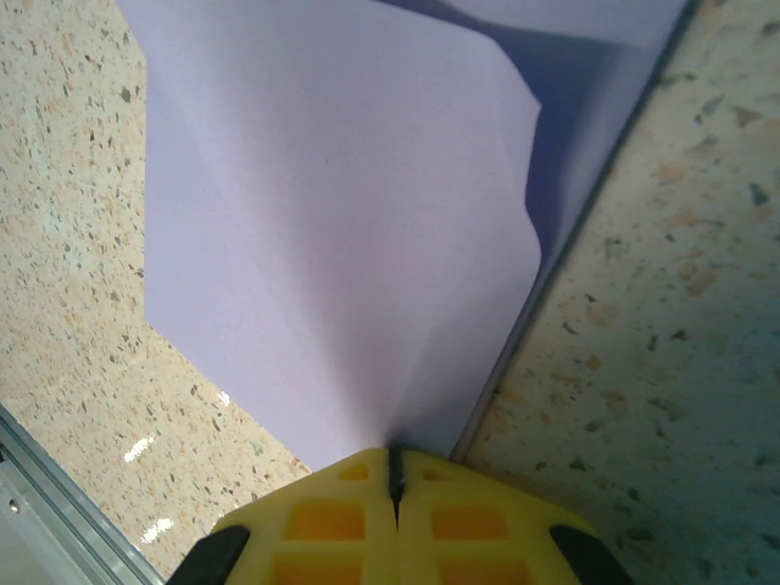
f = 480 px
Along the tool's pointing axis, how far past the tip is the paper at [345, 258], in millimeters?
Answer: 11 mm.
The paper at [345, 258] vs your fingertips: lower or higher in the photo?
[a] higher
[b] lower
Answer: [a]
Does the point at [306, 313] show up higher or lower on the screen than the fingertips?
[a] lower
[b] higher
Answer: [b]
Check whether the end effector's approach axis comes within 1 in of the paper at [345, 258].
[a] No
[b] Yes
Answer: [a]
